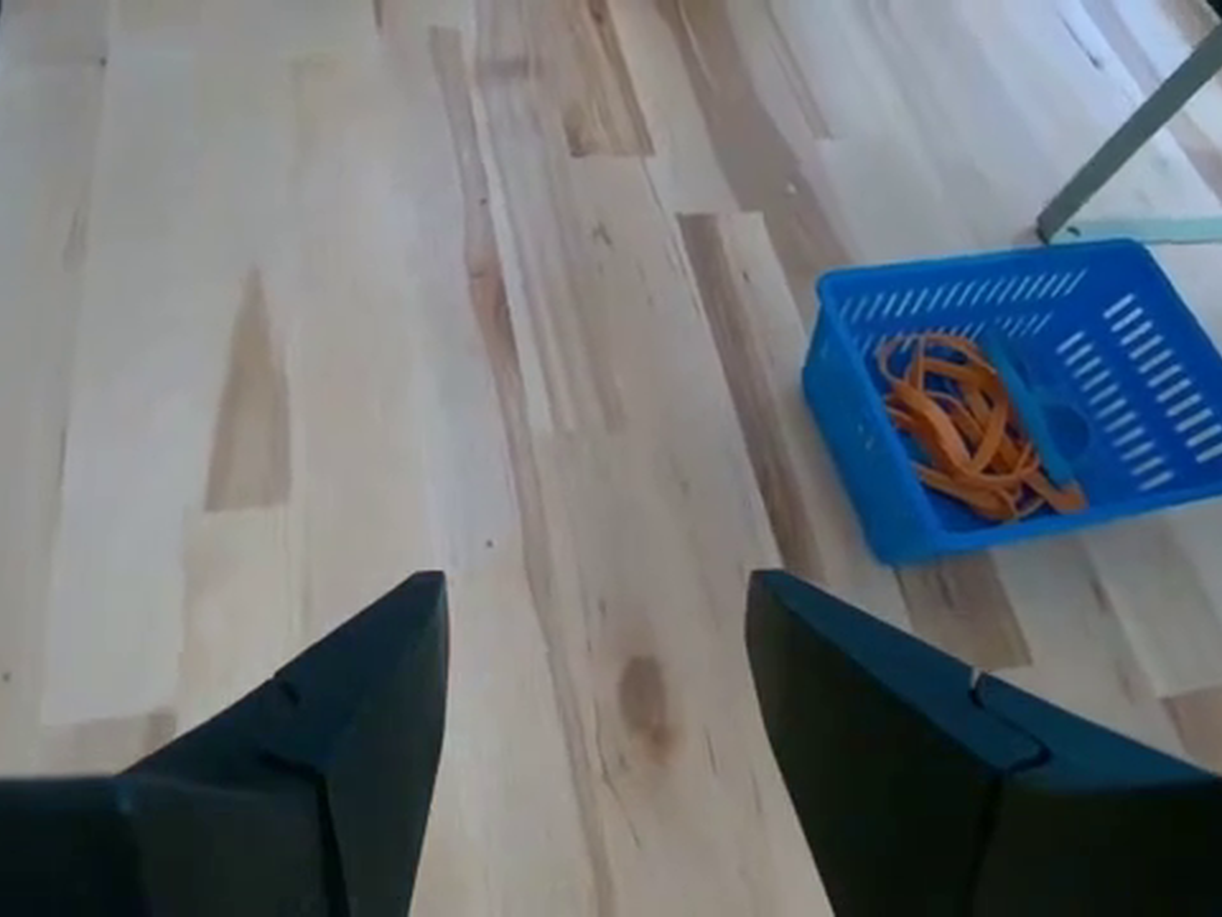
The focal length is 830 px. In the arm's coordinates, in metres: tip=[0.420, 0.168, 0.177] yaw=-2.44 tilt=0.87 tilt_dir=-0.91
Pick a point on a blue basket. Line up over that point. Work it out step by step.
Blue basket: at (1167, 434)
Where the gripper would land: (543, 785)
Offset right in the picture ≈ 0.255 m
Offset up in the picture ≈ 0.133 m
Picture right, in the arm's axes = (cos(yaw), sin(yaw)) = (cos(-2.44), sin(-2.44)) = (-0.764, -0.645)
Picture up, in the arm's axes = (-sin(yaw), cos(yaw)) = (0.645, -0.764)
Move = offset right × picture right + offset up × picture up = 0.255 × (-0.764, -0.645) + 0.133 × (0.645, -0.764) = (-0.109, -0.266) m
New position = tip + move = (0.420, 0.168) + (-0.109, -0.266) = (0.311, -0.098) m
Length of the move = √((-0.109)² + (-0.266)²) = 0.287 m
Lined up before the move (within 0.02 m)? 0.287 ≥ 0.02, so no
